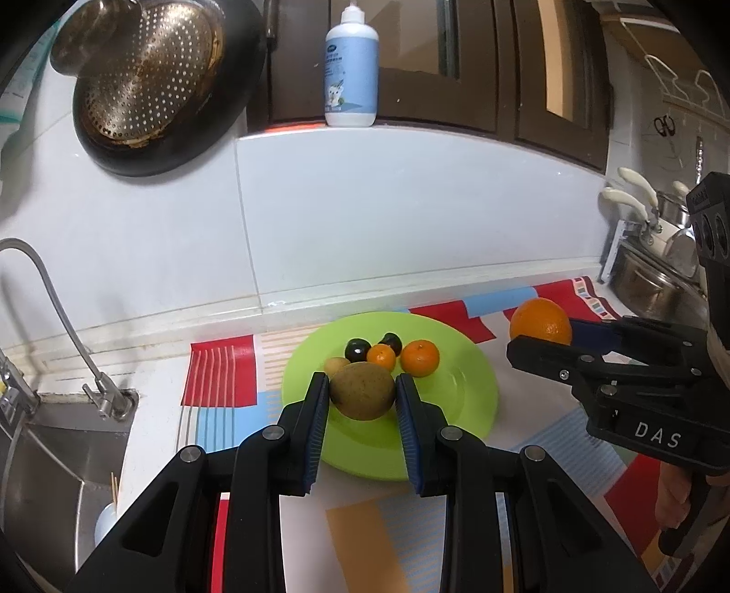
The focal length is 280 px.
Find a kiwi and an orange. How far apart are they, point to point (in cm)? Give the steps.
Kiwi: pixel (363, 387), depth ≈ 10.8 cm
Orange: pixel (538, 318), depth ≈ 12.6 cm
Gap across the image ≈ 9.6 cm
Depth gap = 12.6 − 10.8 = 1.8 cm
Straight-line distance = √(gap across the image² + depth gap²) = √(9.6² + 1.8²) = 9.8 cm
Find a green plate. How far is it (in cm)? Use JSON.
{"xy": [462, 386], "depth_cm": 27.5}
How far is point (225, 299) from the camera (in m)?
0.320
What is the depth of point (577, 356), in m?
0.099
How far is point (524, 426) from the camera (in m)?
0.236
